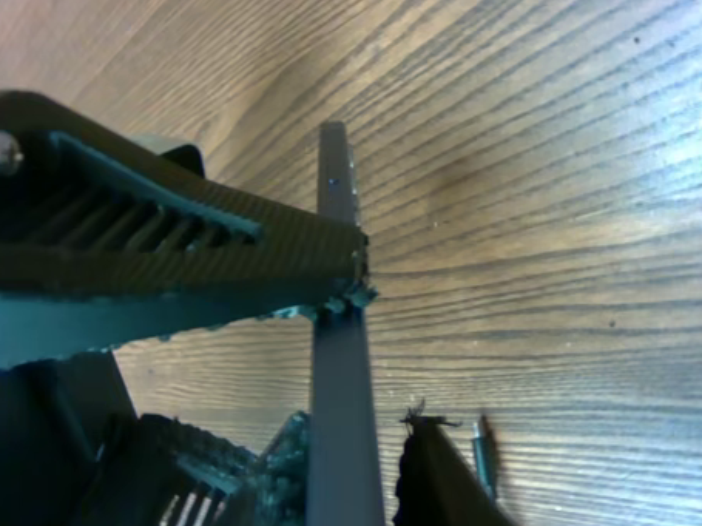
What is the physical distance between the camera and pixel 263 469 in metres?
0.07

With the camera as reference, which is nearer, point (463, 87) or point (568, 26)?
point (568, 26)

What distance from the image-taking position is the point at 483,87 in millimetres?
207

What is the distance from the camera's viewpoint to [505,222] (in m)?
0.21

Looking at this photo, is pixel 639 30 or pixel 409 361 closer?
pixel 639 30

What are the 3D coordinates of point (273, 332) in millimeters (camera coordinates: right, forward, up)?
(-48, 315, -43)

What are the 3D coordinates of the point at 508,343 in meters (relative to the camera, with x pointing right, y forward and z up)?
(0.069, 0.215, -0.035)

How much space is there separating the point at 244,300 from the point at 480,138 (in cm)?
16.8

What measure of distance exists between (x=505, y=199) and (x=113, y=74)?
13.47 inches

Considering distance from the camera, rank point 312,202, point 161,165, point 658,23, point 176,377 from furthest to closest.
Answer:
point 176,377 → point 312,202 → point 658,23 → point 161,165

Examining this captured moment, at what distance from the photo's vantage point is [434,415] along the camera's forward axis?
0.24 m

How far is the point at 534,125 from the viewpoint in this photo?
0.641 feet

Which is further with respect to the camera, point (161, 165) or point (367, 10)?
point (367, 10)

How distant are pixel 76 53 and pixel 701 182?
475 millimetres

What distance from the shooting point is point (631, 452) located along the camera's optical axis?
0.617ft

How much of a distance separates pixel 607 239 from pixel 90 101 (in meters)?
0.42

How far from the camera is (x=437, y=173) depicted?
0.743 feet

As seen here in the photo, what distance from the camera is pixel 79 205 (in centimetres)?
8.8

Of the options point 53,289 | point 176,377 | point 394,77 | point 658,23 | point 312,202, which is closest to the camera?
point 53,289

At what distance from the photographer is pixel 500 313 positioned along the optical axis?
21.6cm

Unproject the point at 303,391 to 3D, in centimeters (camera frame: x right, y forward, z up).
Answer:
(-2.8, 30.5, -7.7)

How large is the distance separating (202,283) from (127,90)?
38.3 cm

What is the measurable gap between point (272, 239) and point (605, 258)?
0.502ft
